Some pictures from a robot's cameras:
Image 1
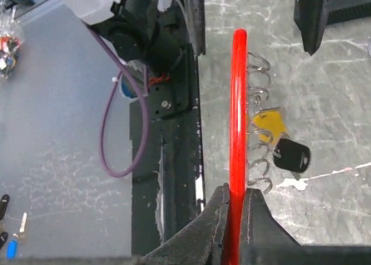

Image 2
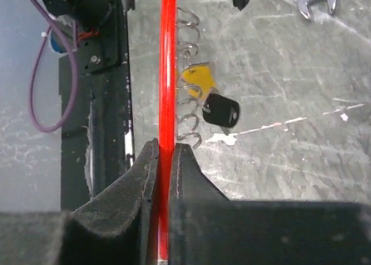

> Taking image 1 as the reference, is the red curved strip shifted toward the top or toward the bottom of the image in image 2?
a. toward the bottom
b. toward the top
b
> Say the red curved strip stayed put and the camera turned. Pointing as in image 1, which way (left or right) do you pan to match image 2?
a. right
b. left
a
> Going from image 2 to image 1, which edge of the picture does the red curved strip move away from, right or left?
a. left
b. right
a
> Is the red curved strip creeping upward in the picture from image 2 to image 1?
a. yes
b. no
b
